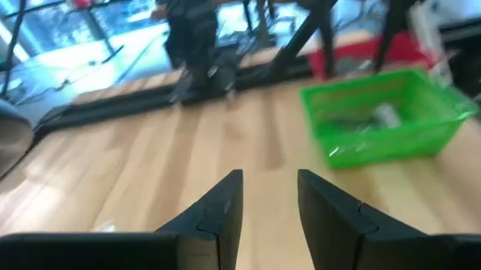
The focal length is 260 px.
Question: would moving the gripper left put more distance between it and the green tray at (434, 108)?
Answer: Yes.

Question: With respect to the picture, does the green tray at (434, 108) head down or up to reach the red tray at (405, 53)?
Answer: up

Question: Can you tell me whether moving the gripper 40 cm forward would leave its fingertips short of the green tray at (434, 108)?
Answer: No.

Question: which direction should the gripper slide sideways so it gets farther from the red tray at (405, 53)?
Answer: left

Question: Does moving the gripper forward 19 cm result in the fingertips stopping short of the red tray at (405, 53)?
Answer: Yes.

